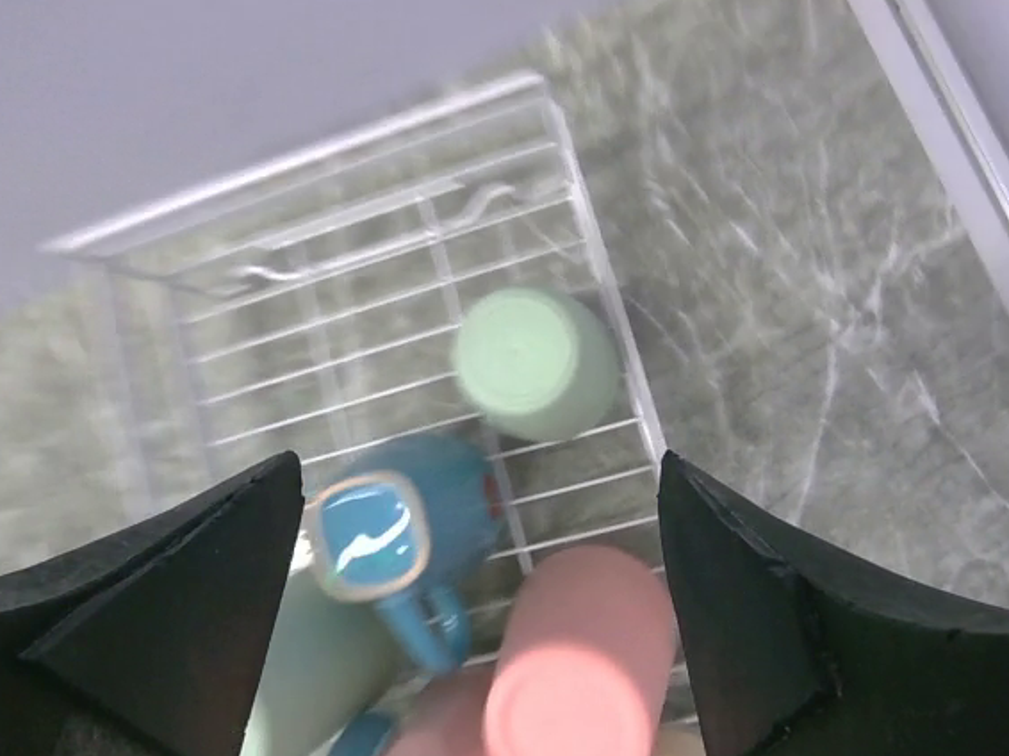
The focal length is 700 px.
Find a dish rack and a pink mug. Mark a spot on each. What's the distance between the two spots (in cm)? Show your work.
Dish rack: at (282, 302), depth ≈ 46.8 cm
Pink mug: at (571, 715), depth ≈ 24.8 cm
Offset in the image plane ≈ 24.3 cm
Depth offset = 46.8 − 24.8 = 22.0 cm
Distance = √(offset in the image plane² + depth offset²) = √(24.3² + 22.0²) = 32.8 cm
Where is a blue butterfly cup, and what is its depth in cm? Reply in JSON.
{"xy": [409, 519], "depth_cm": 28.9}
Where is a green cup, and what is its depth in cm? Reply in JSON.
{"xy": [535, 355], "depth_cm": 27.9}
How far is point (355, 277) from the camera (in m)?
0.459
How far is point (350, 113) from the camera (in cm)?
45.0
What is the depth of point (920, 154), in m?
0.398
